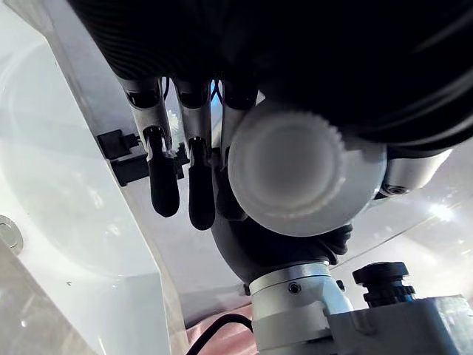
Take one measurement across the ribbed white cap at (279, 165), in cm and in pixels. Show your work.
True span ≈ 7.0 cm
Opposite edges: (230, 144), (365, 204)
Span in the image = sqrt((365 - 230)^2 + (204 - 144)^2) = 148 px
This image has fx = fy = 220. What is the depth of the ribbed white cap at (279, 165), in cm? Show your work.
Depth = focal length * true span / span in the image = 220 * 7.0 / 148 = 10.4 cm
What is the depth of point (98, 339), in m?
0.318
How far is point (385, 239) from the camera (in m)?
0.926
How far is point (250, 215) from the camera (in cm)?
11.5
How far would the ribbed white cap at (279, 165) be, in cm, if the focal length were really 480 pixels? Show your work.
Depth = focal length * true span / span in the image = 480 * 7.0 / 148 = 22.7 cm
